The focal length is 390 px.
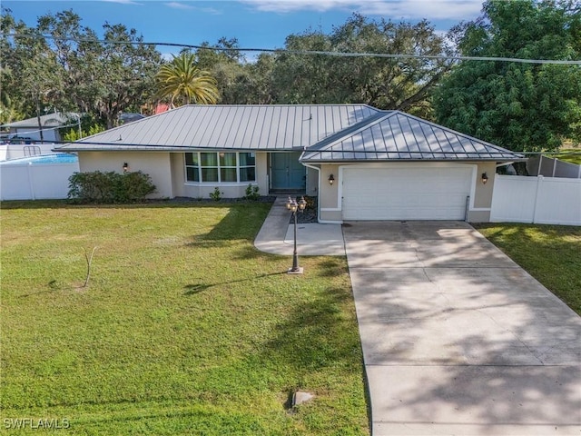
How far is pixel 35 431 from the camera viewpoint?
14.6 ft

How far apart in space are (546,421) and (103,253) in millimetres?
9663

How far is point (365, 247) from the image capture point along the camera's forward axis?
10.4 meters

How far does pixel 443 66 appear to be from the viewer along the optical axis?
996 inches

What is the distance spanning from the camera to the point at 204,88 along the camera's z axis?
104 feet

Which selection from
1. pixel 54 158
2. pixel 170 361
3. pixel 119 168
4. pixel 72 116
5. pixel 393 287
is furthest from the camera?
pixel 72 116

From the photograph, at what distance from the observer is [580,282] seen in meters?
8.16

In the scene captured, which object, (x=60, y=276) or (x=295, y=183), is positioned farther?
(x=295, y=183)

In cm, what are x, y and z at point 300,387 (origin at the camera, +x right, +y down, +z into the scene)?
(12, 219, 508)

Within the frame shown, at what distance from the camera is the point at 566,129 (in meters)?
13.8

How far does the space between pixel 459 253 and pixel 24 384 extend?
9.23 m

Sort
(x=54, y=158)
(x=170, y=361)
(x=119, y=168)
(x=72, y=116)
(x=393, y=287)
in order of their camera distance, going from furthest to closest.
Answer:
(x=72, y=116), (x=54, y=158), (x=119, y=168), (x=393, y=287), (x=170, y=361)

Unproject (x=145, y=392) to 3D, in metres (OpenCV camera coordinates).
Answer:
(-1.84, 2.22, 4.99)

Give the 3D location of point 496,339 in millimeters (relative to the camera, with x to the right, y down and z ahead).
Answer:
(3201, 1887, 6109)

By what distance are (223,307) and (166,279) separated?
1.95 metres

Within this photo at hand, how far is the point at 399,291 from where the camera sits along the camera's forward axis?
7816mm

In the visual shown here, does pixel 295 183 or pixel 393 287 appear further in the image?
pixel 295 183

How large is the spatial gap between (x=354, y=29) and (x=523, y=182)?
1702cm

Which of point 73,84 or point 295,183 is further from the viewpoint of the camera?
point 73,84

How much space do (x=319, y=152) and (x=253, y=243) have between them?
336cm

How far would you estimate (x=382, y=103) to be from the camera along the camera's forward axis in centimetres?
2870

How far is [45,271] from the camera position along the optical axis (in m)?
8.97

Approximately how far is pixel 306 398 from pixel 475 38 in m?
16.2
